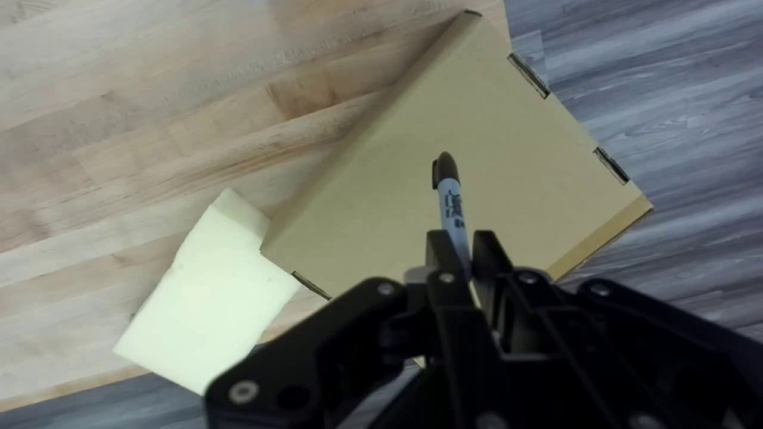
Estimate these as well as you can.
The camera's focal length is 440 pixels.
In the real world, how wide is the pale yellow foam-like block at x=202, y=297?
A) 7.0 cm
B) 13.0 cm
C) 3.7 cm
B) 13.0 cm
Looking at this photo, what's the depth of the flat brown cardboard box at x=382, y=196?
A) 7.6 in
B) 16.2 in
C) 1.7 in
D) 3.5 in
B) 16.2 in
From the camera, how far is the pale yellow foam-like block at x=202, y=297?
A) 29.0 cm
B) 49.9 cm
B) 49.9 cm
